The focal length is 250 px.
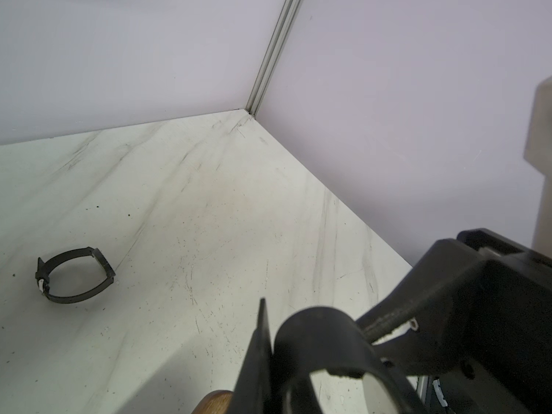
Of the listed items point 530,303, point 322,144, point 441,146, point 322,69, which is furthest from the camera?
point 322,144

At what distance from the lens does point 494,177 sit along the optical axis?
21.57 inches

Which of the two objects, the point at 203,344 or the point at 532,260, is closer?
the point at 532,260

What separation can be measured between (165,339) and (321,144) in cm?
60.3

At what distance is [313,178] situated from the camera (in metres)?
0.70

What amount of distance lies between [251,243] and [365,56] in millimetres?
505

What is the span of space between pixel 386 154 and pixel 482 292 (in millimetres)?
595

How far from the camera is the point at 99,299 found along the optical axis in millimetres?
308

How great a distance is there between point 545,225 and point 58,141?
22.86 inches

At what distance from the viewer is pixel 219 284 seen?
38.8cm

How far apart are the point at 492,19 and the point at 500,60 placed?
7.2 cm

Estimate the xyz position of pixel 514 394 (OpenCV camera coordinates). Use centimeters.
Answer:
(10.0, 7.3, 10.4)

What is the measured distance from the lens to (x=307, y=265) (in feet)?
1.61

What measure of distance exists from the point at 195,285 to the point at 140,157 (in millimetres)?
263

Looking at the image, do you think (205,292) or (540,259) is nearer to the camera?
(540,259)

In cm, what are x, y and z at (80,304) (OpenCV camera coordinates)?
(-23.2, 10.8, 29.6)

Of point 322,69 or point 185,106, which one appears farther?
point 322,69

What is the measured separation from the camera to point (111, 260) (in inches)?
13.38

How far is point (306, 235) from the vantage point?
0.54 metres

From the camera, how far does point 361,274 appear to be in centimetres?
54.6

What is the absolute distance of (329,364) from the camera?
0.222 ft

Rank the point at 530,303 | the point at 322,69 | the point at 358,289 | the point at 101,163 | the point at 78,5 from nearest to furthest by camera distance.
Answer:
the point at 530,303
the point at 78,5
the point at 101,163
the point at 358,289
the point at 322,69

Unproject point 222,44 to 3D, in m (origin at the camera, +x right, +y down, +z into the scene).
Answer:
(-0.125, -0.357, 0.574)
